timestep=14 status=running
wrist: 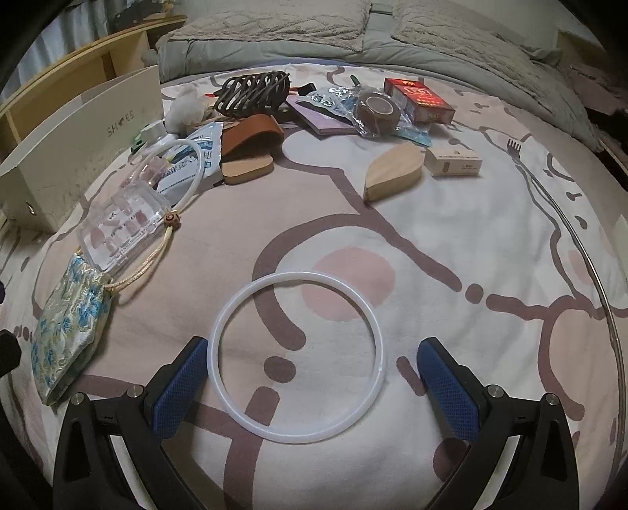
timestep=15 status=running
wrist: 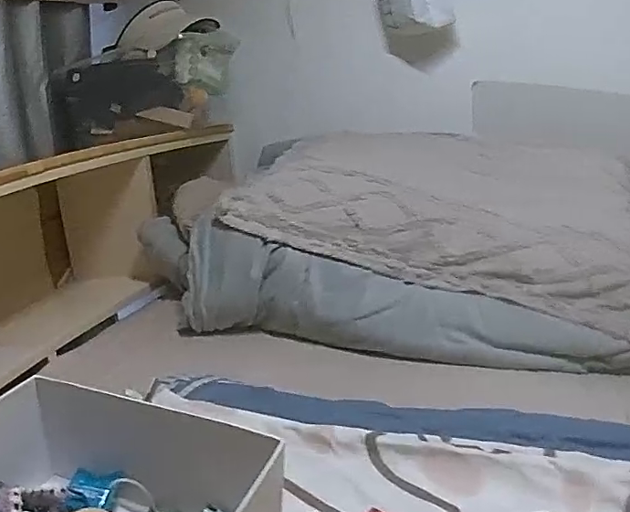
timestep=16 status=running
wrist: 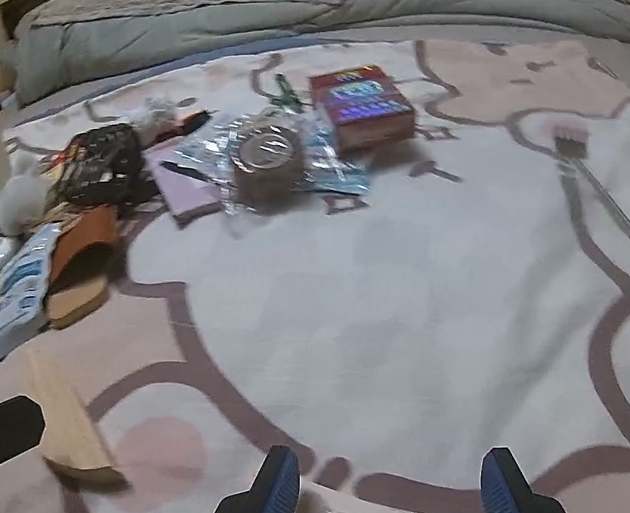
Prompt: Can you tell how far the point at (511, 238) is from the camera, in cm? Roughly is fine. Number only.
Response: 21

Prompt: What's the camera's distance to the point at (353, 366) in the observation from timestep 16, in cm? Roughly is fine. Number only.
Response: 17

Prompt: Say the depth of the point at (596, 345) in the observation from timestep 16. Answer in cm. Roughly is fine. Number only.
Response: 15

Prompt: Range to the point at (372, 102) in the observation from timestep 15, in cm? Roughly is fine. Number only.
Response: 122

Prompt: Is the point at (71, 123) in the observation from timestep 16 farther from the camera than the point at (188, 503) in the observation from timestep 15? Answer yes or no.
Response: yes

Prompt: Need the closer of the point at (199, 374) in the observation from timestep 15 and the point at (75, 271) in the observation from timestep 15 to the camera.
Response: point at (199, 374) in the observation from timestep 15

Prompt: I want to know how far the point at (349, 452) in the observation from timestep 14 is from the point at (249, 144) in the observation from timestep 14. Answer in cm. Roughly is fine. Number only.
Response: 22

